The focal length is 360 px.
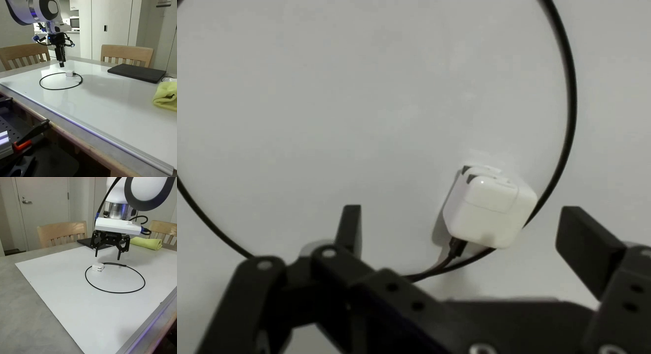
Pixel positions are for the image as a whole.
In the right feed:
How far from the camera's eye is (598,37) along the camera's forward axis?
22.1 cm

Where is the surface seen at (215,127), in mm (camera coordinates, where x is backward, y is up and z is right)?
(-214, 30, -121)

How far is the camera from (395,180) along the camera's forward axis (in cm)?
24.5

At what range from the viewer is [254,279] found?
99 millimetres

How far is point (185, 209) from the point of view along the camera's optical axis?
0.235 meters

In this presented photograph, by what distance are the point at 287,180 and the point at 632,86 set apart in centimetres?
22.9

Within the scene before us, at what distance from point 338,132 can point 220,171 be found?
0.081 meters

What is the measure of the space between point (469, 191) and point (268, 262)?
14.1 centimetres

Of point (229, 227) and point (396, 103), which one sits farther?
point (229, 227)

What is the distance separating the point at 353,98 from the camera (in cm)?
21.7

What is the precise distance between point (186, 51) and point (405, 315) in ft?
0.640

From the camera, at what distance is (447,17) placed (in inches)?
8.06

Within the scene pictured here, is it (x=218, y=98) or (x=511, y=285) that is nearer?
(x=218, y=98)

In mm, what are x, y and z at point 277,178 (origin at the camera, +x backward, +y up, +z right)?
(-234, -1, -90)

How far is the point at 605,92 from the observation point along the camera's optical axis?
236 millimetres

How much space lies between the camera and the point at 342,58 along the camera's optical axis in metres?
0.207

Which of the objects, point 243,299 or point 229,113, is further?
point 229,113

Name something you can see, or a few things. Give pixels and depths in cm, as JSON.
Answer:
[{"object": "plug block", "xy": [490, 211], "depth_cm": 22.8}]
